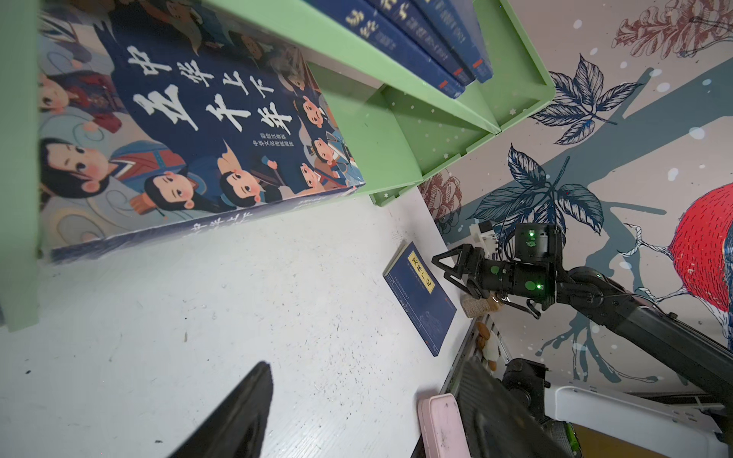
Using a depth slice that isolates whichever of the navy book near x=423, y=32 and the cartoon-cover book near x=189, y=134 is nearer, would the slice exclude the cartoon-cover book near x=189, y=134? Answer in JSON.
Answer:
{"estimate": "yes"}
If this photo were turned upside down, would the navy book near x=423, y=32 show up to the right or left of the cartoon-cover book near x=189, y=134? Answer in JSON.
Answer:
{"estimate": "left"}
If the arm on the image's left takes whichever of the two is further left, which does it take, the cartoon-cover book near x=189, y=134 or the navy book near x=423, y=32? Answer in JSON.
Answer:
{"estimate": "the cartoon-cover book"}
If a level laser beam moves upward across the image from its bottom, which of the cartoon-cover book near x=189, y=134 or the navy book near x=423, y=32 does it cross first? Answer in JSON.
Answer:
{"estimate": "the cartoon-cover book"}
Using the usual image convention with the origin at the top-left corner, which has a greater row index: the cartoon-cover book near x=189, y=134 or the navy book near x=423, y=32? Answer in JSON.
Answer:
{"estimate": "the cartoon-cover book"}
